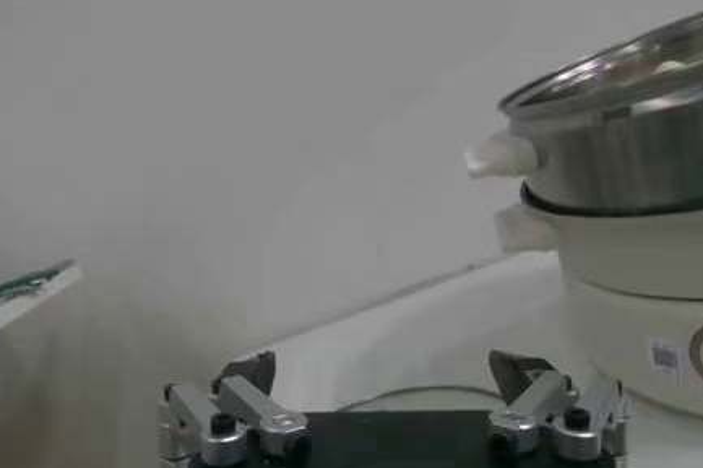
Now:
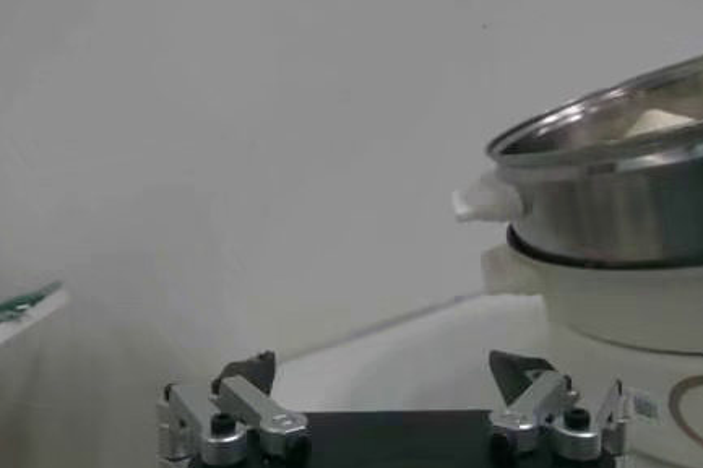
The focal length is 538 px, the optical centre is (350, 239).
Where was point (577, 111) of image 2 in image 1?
[591, 67]
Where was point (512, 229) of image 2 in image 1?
[525, 186]
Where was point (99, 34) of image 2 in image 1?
[103, 9]
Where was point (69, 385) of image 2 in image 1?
[86, 362]
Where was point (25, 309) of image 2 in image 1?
[40, 284]
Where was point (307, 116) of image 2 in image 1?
[314, 85]
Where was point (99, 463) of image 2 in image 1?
[119, 438]
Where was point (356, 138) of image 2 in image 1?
[364, 107]
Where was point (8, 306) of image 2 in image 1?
[24, 281]
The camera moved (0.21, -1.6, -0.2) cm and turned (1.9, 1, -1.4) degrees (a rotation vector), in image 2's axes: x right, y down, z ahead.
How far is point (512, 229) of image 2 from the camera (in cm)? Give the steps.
Match in image 1: (525, 186)
Lens distortion: small
Corrected for the turn = (525, 186) rotated by (-1.9, -1, 1.4) degrees = (515, 208)
Disparity in y = 208 - 229 = -21 px
Pixels from centre = 208 - 239 = -31 px
Depth = (focal length · move down - pixels from centre · move ahead) / disparity = (538 · (-1.6) - (-31) · (-0.2)) / (-21) = (-860.8 - 6.2) / (-21) = -867 / (-21) = 41.3 cm
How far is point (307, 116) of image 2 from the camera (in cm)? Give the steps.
Match in image 1: (314, 85)
Lens distortion: small
Corrected for the turn = (314, 85) rotated by (-1.9, -1, 1.4) degrees = (308, 103)
Disparity in y = 103 - 116 = -13 px
Pixels from centre = 103 - 239 = -136 px
Depth = (focal length · move down - pixels from centre · move ahead) / disparity = (538 · (-1.6) - (-136) · (-0.2)) / (-13) = (-860.8 - 27.2) / (-13) = -888 / (-13) = 68.3 cm
